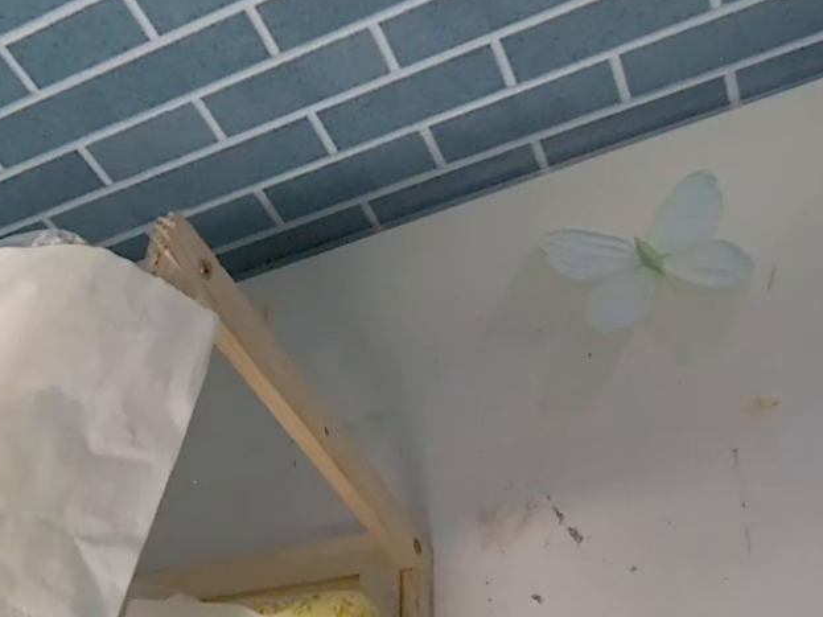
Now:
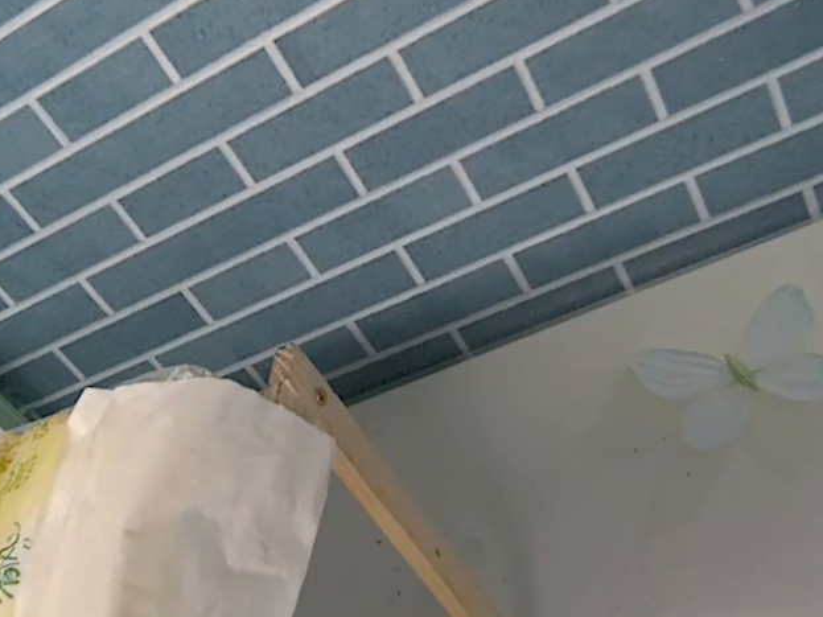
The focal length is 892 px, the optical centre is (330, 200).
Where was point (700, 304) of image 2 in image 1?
[613, 186]
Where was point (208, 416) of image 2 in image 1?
[75, 287]
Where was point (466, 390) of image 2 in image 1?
[373, 263]
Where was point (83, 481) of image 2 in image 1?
out of view
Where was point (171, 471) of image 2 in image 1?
[30, 345]
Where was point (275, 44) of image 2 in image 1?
out of view
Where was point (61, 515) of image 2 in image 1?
out of view
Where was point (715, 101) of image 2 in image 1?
out of view
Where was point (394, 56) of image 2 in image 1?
out of view
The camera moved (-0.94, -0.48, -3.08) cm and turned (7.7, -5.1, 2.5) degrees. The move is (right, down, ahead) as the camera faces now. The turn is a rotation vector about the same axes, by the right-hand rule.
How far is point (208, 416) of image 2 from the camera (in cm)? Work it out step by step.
Match in image 1: (75, 287)
Lens distortion: small, but non-square pixels can throw off triangulation
Depth by eye ≈ 29.6 cm
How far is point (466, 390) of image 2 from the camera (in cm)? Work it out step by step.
Match in image 1: (373, 263)
Lens distortion: small, but non-square pixels can throw off triangulation
Depth by eye ≈ 61.4 cm
